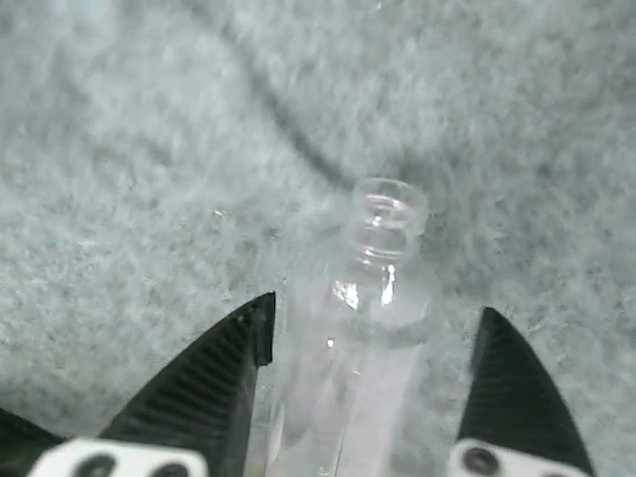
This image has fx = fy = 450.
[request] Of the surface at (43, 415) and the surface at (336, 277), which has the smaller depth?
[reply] the surface at (336, 277)
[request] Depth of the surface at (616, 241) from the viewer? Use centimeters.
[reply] ~13.8cm
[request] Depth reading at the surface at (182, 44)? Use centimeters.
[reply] ~11.7cm
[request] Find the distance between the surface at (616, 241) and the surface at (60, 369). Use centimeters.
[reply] ~19.9cm
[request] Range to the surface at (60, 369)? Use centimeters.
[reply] ~17.0cm
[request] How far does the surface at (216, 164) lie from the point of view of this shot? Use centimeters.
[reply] ~13.2cm
